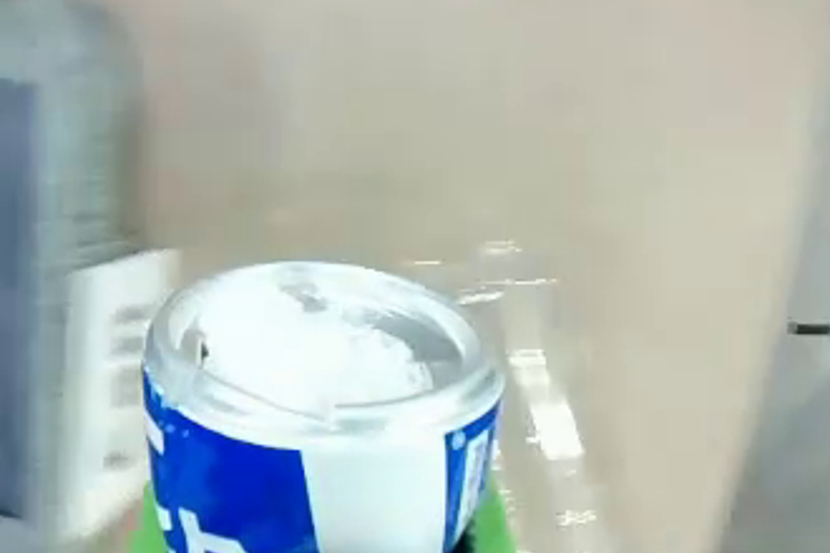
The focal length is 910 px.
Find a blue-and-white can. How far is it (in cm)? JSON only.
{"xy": [323, 398], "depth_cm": 11.6}
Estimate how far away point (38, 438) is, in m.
0.392
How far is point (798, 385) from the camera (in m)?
1.311
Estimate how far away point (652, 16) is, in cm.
36.8
